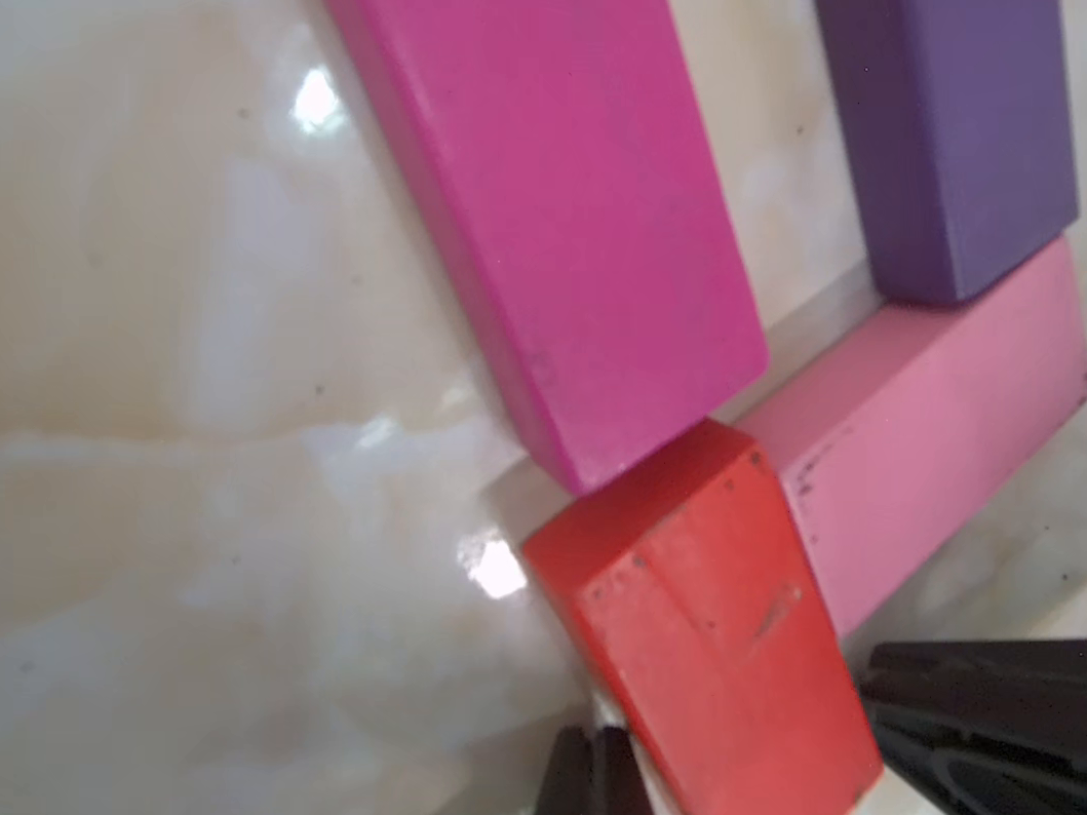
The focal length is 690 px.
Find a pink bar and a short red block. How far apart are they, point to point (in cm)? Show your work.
Pink bar: at (908, 422), depth ≈ 9.3 cm
Short red block: at (669, 567), depth ≈ 7.7 cm
Offset across the image ≈ 3.7 cm
Depth offset = 9.3 - 7.7 = 1.6 cm
Distance = sqrt(offset across the image^2 + depth offset^2) = sqrt(3.7^2 + 1.6^2) = 4.0 cm
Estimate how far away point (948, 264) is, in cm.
9.3
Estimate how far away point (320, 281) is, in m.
0.071
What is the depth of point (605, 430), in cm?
7.2
